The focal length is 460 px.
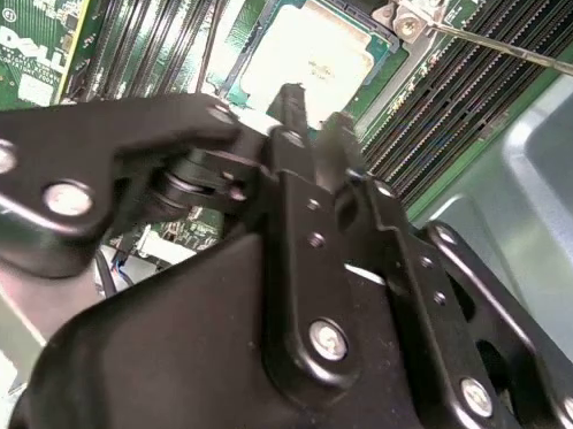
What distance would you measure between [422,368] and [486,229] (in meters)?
0.130

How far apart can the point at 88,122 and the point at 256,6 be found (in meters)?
0.109

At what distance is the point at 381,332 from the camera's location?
8.7cm

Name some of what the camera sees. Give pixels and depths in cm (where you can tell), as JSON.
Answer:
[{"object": "cpu", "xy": [314, 53], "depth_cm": 17.5}, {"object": "socket lever", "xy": [510, 50]}]

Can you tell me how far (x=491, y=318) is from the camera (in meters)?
0.111

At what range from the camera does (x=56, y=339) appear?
61 mm

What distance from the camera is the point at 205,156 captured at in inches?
4.20

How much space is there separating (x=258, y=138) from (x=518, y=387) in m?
0.085

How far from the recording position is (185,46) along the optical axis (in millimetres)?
178

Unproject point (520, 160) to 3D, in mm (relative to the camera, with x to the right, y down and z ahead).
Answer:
(99, -23, 193)

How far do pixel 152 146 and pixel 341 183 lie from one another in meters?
0.061

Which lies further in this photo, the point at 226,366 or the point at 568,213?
the point at 568,213

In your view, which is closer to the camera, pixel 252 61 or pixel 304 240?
pixel 304 240

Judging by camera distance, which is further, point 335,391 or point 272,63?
point 272,63

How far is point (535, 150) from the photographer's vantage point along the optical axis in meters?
0.190

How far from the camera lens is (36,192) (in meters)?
0.066

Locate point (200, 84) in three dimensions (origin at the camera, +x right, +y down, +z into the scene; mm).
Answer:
(-36, -54, 189)

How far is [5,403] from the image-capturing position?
9.22 inches
